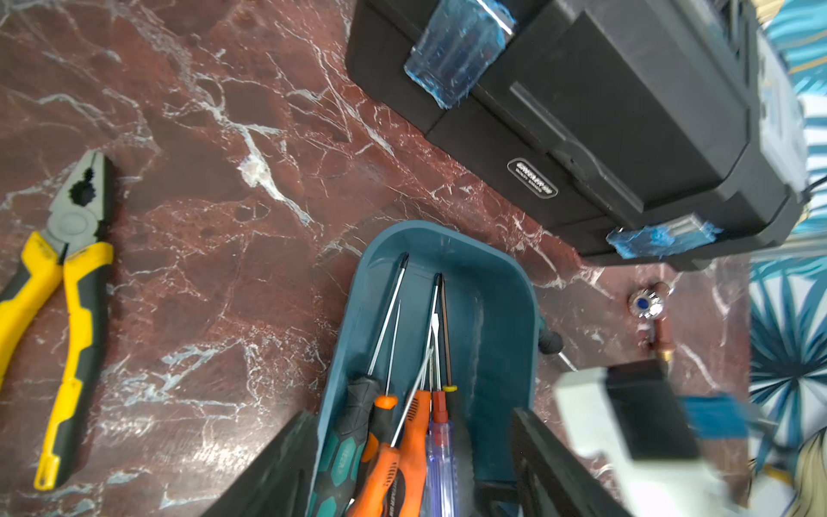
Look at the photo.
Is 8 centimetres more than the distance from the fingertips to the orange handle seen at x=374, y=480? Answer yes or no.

No

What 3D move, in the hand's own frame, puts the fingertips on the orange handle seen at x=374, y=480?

Left: 2.6 centimetres / down: 12.7 centimetres / forward: 4.9 centimetres

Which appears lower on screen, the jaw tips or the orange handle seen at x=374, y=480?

The orange handle seen at x=374, y=480

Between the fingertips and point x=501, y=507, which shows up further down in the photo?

Point x=501, y=507

